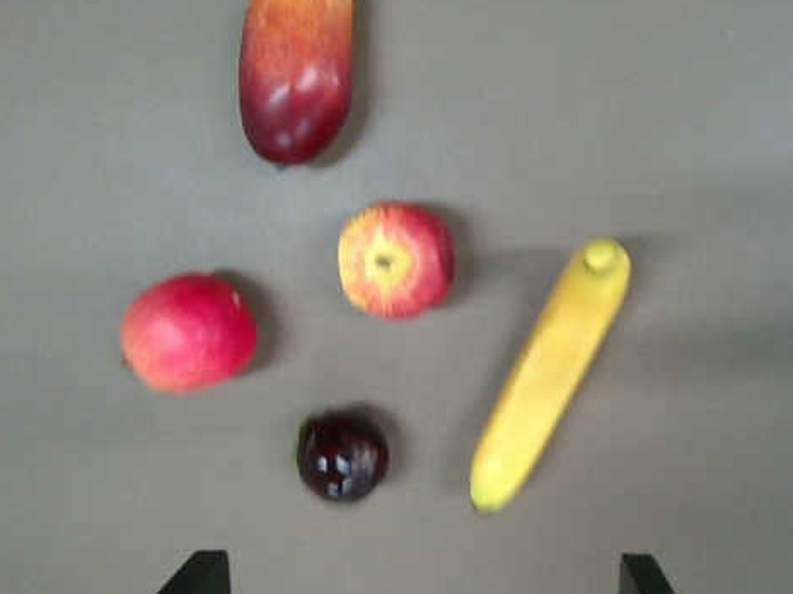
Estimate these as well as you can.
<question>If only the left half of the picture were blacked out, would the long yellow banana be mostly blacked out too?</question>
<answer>no</answer>
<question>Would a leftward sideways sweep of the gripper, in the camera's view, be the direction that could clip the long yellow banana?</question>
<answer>no</answer>
